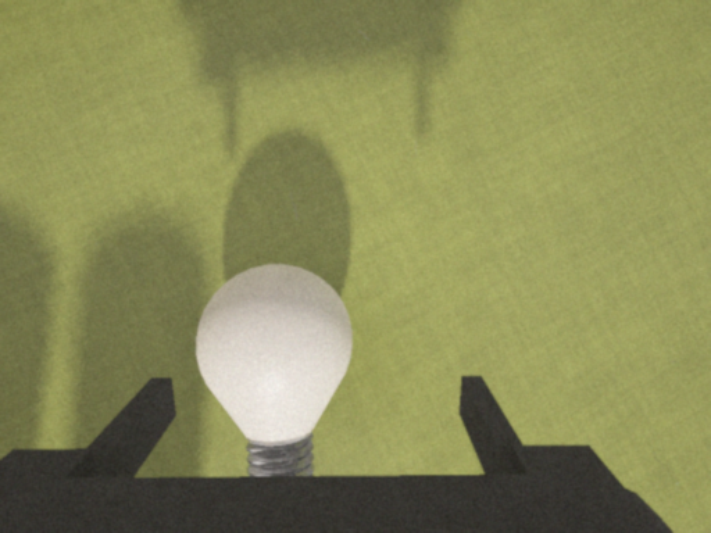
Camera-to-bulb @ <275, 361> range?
12.9 centimetres
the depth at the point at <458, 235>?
19.9 centimetres
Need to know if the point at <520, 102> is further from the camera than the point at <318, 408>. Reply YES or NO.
YES
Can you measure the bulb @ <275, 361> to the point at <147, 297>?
8.8 centimetres
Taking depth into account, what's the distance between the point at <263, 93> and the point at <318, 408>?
14.7 centimetres
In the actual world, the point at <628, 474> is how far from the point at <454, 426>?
9.1 centimetres
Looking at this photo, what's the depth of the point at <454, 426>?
19.2 centimetres
